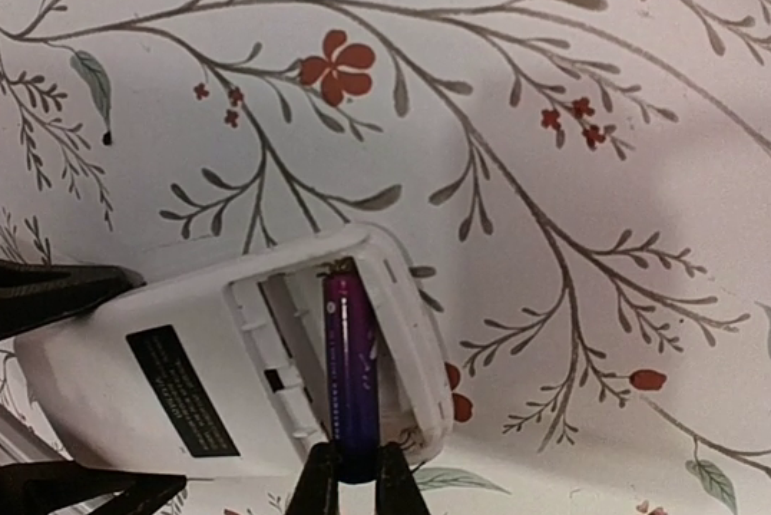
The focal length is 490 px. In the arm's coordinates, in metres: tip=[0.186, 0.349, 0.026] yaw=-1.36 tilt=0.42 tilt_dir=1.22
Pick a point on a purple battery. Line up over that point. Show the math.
Purple battery: at (353, 403)
Going straight down, the gripper lands at: (357, 461)
Offset right in the picture ≈ -0.001 m
Offset up in the picture ≈ 0.015 m
Picture right, in the arm's axes = (cos(yaw), sin(yaw)) = (cos(-1.36), sin(-1.36)) = (0.209, -0.978)
Picture up, in the arm's axes = (-sin(yaw), cos(yaw)) = (0.978, 0.209)
Move = offset right × picture right + offset up × picture up = -0.001 × (0.209, -0.978) + 0.015 × (0.978, 0.209) = (0.014, 0.004) m
Target = tip + move = (0.186, 0.349) + (0.014, 0.004) = (0.200, 0.353) m
Distance to move = √(0.014² + 0.004²) = 0.015 m
Lined up to begin with (within 0.02 m)? 0.015 < 0.02, so yes
